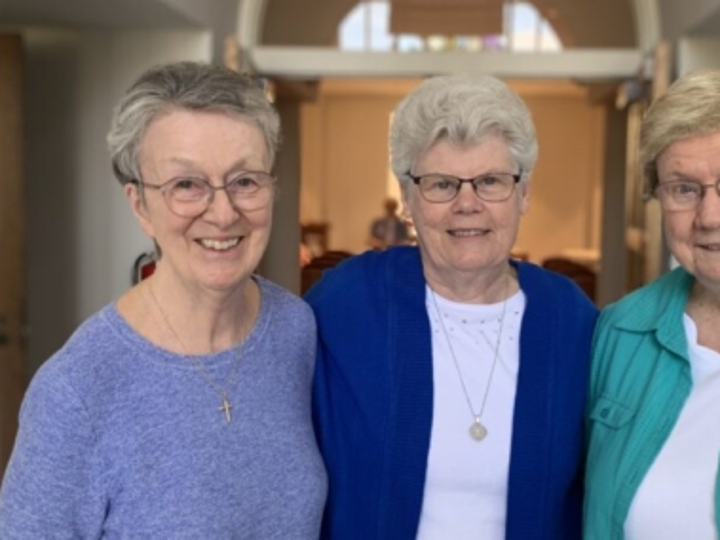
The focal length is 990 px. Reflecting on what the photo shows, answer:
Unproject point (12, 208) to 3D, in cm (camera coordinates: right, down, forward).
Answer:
(-152, -27, 439)

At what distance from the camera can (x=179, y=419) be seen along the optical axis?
142 centimetres

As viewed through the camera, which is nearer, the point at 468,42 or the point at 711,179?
the point at 711,179

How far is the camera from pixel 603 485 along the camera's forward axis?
1604 mm

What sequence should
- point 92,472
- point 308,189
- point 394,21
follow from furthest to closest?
point 308,189, point 394,21, point 92,472

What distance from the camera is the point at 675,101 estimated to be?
1.52 meters

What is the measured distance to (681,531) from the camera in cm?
149

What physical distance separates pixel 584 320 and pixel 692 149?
42 cm

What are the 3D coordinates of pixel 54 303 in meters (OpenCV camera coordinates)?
(-1.49, 0.16, 4.90)

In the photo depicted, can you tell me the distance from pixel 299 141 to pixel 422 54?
152cm

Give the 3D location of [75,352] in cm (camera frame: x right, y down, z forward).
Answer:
(-39, 11, 139)

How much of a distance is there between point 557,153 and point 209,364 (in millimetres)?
12027

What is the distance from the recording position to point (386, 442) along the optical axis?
1.68 m

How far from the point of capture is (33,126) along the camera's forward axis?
483cm

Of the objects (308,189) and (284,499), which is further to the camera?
(308,189)

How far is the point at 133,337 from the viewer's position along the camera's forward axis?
4.70 feet

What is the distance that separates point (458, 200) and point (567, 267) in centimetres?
514

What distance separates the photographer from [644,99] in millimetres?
5032

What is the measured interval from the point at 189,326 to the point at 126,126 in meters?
0.30

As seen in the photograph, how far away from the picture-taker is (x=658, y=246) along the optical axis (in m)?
4.77

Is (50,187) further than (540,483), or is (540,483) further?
(50,187)

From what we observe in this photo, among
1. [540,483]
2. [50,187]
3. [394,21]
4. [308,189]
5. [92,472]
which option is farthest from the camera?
[308,189]

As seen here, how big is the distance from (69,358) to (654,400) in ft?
2.97
